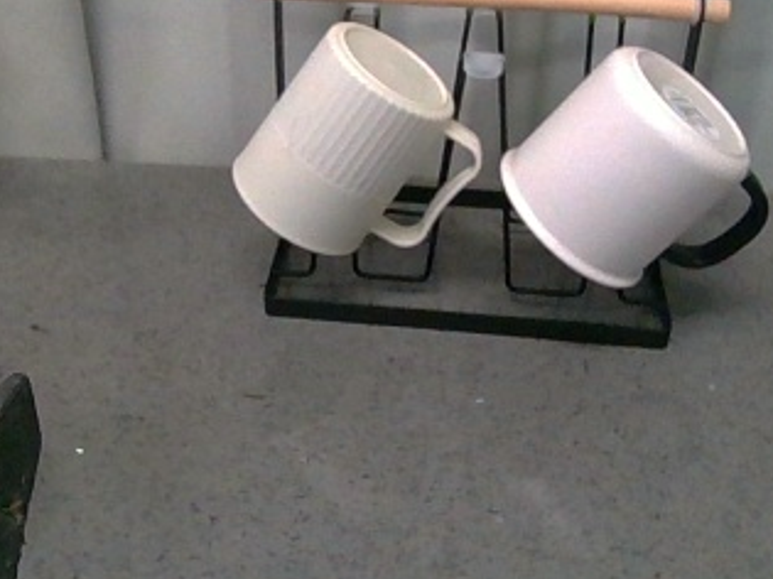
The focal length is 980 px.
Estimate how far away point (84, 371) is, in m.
0.516
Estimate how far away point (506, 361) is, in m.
0.524
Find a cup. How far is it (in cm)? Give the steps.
Location: (364, 114)
Endpoints: (298, 243), (429, 65)
Size in pixels = sqrt((429 - 298)**2 + (243 - 65)**2) = 221 px
True size ~ 11.4 cm
Distance = focal length * true size / size in pixels = 980 * 11.4 / 221 = 50.6 cm
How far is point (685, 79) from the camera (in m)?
0.487
